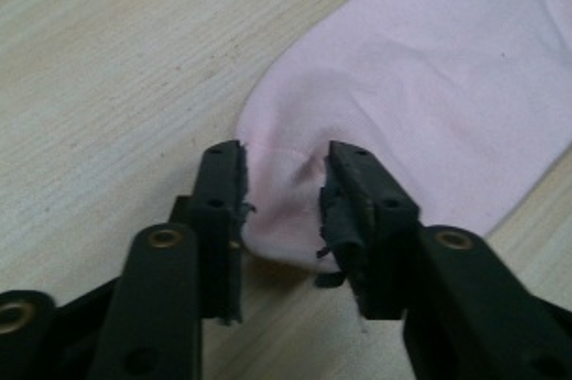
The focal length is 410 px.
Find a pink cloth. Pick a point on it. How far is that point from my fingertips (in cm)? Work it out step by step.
Where the fingertips would meet: at (284, 182), depth ≈ 11.4 cm
Pink cloth: at (458, 73), depth ≈ 11.5 cm
Forward = object depth - fingertip depth = 11.5 - 11.4 = 0.1 cm
Right of the fingertips ≈ 5.0 cm
Down from the fingertips ≈ -3.1 cm
Distance = √(forward² + right² + down²) = √(0.1² + 5.0² + (-3.1)²) = 5.9 cm
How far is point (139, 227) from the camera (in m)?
0.111
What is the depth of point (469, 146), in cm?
10.7
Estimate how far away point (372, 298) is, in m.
0.073
